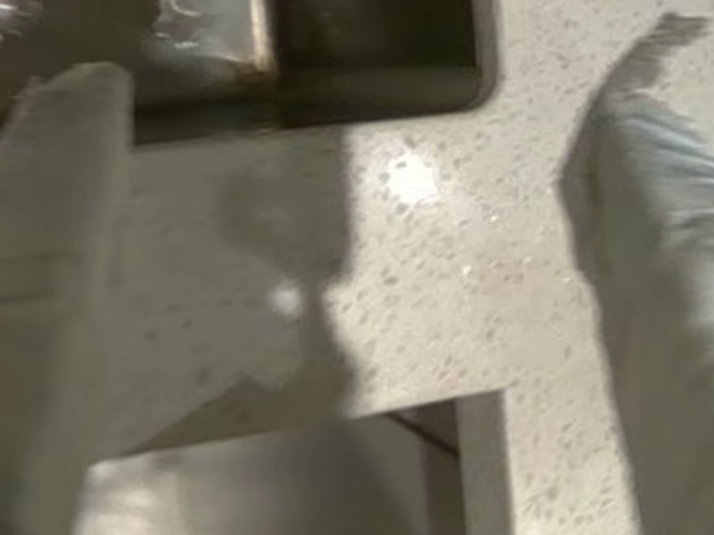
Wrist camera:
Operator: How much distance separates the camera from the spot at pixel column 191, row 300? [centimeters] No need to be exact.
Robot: Approx. 35 cm.
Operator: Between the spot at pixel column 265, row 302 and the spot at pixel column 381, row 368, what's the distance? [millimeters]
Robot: Approx. 47 mm.
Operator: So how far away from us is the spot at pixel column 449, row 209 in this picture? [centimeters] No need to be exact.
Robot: Approx. 38 cm.
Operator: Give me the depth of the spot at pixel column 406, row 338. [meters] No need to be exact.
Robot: Approx. 0.38 m.
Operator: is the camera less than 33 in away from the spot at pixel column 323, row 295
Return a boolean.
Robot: True
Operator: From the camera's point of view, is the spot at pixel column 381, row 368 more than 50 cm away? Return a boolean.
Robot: False
